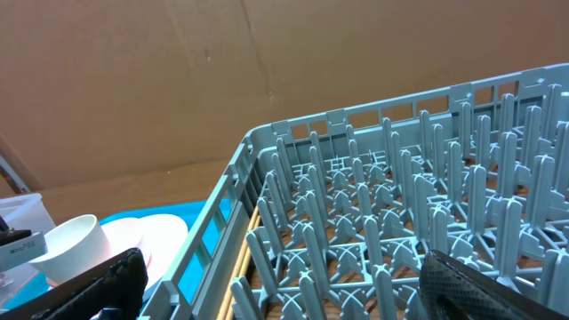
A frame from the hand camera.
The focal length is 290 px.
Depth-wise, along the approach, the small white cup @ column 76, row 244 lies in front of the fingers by 173 mm.
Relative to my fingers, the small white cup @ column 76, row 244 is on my left.
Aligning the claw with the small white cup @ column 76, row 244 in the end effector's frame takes 227 mm to the left and 146 mm down.
